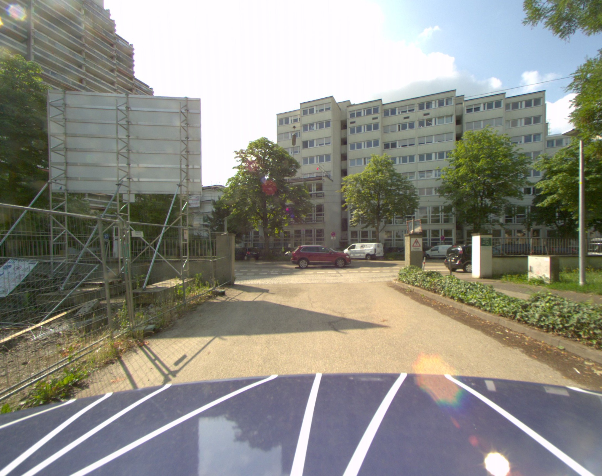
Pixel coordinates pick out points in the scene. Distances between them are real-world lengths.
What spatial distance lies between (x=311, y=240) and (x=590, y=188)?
93.0ft

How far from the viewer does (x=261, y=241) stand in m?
41.9

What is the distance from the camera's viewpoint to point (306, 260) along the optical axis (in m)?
18.1

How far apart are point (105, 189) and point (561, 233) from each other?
56986 millimetres

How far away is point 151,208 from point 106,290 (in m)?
24.2

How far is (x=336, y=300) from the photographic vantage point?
772 cm

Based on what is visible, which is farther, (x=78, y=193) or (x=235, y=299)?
(x=78, y=193)

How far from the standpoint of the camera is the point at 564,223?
30.5 meters

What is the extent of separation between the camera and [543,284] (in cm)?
802

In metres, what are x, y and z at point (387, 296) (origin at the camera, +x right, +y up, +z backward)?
(2.89, -1.95, -8.04)

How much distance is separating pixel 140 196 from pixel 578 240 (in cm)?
5367

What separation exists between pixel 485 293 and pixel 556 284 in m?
1.92

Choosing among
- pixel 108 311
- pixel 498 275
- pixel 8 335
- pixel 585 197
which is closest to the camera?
pixel 8 335

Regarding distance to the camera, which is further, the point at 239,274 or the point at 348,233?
the point at 348,233

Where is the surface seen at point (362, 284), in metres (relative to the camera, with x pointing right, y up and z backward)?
(3.01, -2.22, -11.78)

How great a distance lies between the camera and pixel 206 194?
147ft

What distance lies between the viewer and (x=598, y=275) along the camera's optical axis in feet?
29.6

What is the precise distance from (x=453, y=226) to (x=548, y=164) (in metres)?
22.8

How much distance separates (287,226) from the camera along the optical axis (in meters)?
39.9

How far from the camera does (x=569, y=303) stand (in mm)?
6126

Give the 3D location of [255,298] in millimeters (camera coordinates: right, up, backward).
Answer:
(-1375, -1898, -7936)

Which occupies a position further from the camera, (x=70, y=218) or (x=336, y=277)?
(x=70, y=218)

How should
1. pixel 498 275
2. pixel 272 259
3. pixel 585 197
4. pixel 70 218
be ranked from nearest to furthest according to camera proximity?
1. pixel 498 275
2. pixel 585 197
3. pixel 272 259
4. pixel 70 218
